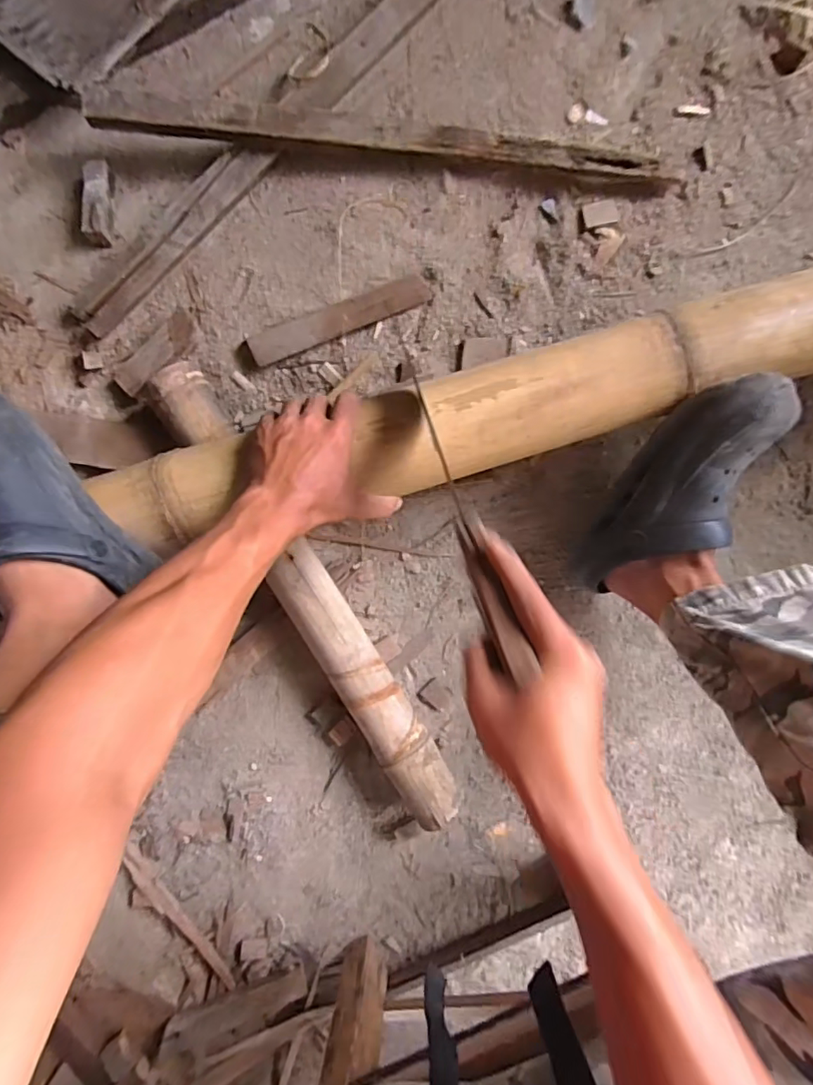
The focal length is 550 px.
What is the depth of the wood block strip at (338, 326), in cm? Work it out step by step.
Endpoints: (249, 355), (426, 284)
True size ≈ 21.4 cm
Apparent size = √((426 − 249)² + (355 − 284)²) = 191 px
Depth = focal length × true size ÷ apparent size = 550 × 21.4 ÷ 191 = 61.6 cm
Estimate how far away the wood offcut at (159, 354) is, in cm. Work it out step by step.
Endpoints: (120, 389), (193, 319)
True size ≈ 11.1 cm
Apparent size = √((193 − 120)² + (389 − 319)²) = 101 px
Depth = focal length × true size ÷ apparent size = 550 × 11.1 ÷ 101 = 60.4 cm
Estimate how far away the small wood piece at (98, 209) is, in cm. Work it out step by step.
Endpoints: (95, 159), (97, 248)
True size ≈ 9.6 cm
Apparent size = √((97 − 95)² + (248 − 159)²) = 89 px
Depth = focal length × true size ÷ apparent size = 550 × 9.6 ÷ 89 = 59.3 cm
